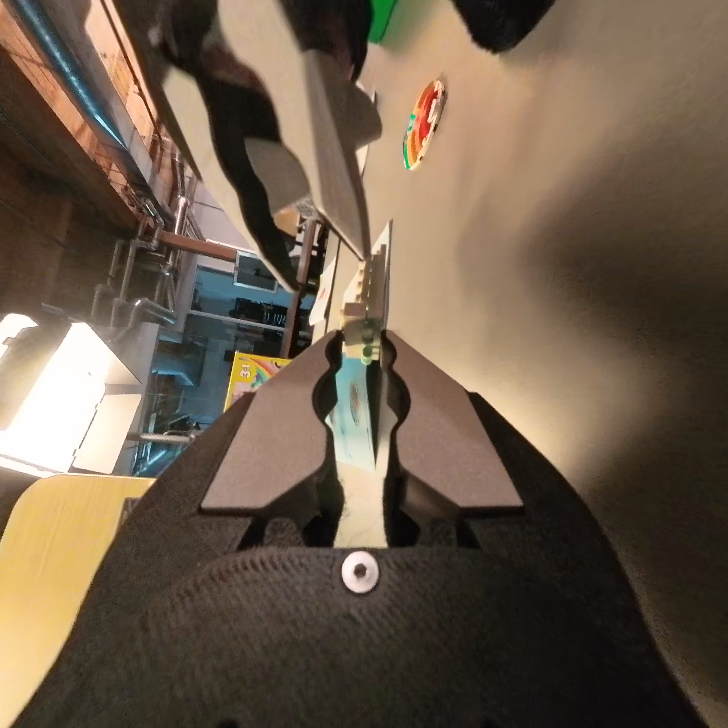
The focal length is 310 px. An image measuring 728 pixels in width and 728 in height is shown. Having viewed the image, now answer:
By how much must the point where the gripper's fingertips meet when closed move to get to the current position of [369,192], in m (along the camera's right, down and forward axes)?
(0.007, -0.228, 0.281)

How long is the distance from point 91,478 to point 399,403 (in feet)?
1.68

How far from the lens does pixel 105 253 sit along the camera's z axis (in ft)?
13.95

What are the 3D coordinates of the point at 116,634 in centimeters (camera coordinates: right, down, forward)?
(-3.7, 4.1, 4.6)

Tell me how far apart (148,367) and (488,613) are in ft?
18.13

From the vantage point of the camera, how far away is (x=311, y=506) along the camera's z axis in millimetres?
71

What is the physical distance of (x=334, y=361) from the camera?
0.388ft

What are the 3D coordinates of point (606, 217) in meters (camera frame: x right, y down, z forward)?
(0.082, -0.049, 0.103)

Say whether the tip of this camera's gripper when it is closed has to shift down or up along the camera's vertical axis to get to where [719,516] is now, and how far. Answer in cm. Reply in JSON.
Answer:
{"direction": "down", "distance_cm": 4.9}

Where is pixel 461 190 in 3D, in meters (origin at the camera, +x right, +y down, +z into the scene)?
(0.062, -0.110, 0.194)

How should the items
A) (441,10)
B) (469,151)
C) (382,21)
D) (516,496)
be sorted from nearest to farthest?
(516,496), (469,151), (441,10), (382,21)

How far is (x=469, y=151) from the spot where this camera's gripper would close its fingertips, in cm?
14.2

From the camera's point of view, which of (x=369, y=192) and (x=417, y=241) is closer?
(x=417, y=241)

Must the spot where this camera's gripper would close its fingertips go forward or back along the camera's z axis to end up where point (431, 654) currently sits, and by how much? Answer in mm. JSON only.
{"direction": "back", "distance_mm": 110}

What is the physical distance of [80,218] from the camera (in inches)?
149.43

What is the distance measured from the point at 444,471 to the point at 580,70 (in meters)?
0.17

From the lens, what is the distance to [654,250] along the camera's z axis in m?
0.09

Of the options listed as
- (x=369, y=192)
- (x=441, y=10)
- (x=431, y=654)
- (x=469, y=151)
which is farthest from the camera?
(x=369, y=192)

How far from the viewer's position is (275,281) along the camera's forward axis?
7.262ft

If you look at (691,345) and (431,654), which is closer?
(431,654)

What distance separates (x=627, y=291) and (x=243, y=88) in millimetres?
180

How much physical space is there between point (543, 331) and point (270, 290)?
7.585 feet

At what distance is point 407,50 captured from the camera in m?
0.36

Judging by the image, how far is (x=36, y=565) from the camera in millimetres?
381

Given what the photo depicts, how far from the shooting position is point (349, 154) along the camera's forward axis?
0.11 meters

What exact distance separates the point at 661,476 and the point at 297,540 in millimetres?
91

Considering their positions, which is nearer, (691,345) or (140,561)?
(140,561)
